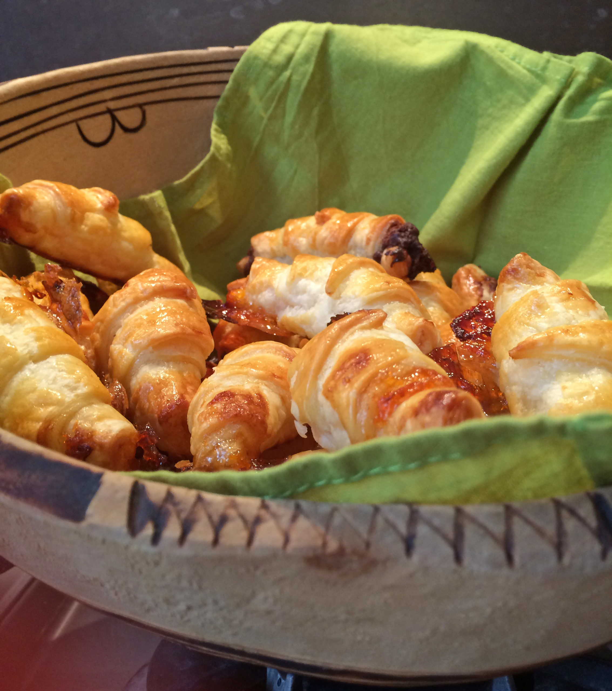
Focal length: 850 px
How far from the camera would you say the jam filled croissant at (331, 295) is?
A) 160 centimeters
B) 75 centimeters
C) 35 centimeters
C
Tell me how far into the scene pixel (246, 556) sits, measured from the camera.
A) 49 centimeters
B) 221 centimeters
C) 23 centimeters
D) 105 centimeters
C
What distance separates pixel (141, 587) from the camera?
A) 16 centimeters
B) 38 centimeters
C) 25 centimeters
C
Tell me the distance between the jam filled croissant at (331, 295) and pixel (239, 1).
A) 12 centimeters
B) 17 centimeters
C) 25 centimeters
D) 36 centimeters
C
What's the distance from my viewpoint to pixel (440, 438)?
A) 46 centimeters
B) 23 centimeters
B
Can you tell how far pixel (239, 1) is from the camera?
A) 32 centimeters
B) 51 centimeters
B
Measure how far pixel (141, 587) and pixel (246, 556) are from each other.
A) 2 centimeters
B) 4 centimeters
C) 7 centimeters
B
